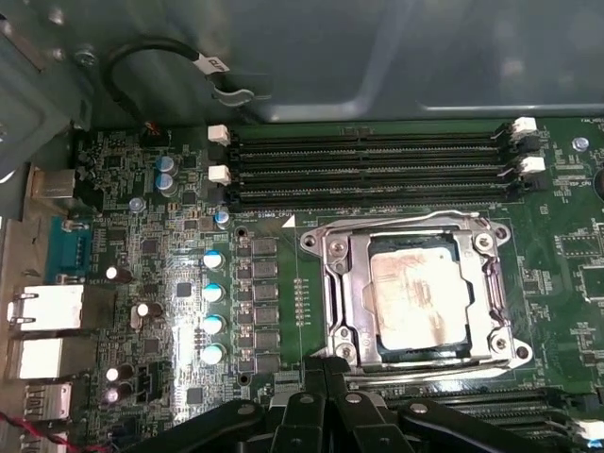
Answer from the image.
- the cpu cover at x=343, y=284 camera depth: 17 cm.
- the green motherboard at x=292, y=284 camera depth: 17 cm.
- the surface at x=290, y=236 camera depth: 18 cm.
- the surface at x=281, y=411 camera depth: 11 cm.
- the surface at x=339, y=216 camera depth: 18 cm.
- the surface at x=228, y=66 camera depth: 16 cm.
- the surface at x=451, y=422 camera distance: 10 cm.
